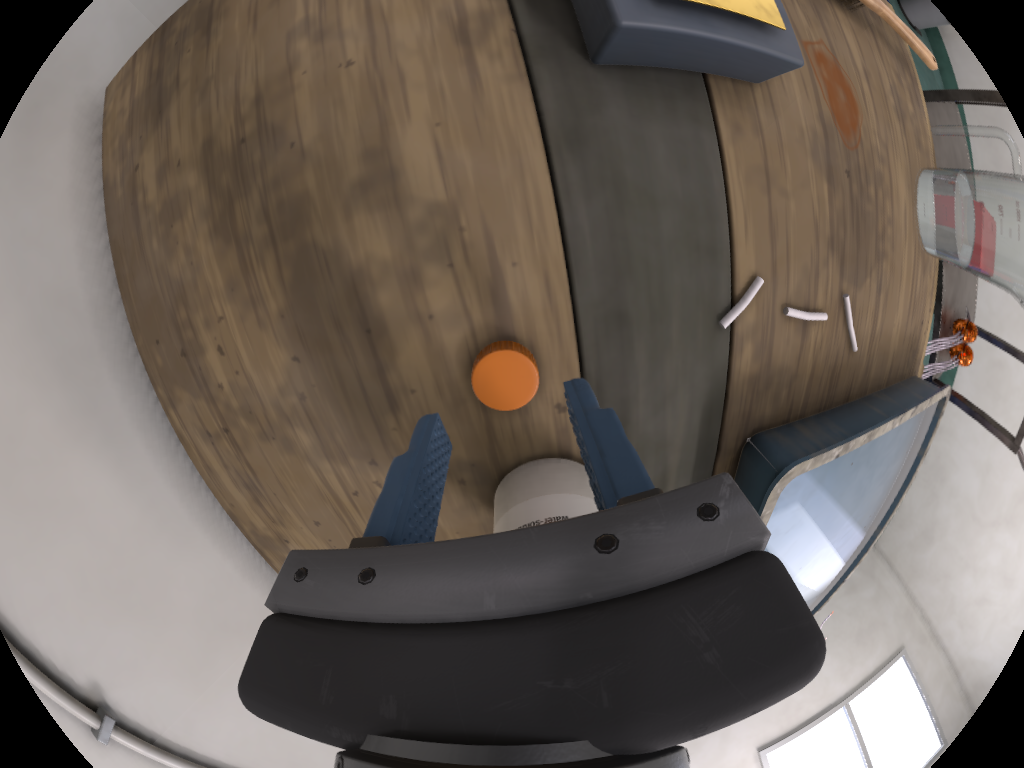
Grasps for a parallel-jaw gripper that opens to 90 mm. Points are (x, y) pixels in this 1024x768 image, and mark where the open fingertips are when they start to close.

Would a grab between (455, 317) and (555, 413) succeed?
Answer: Yes

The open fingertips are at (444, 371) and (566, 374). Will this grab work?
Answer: Yes

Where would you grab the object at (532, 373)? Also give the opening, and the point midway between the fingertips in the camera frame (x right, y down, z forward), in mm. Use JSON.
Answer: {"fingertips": [[455, 372], [555, 370]], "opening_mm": 59, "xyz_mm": [-4, -7, 200]}

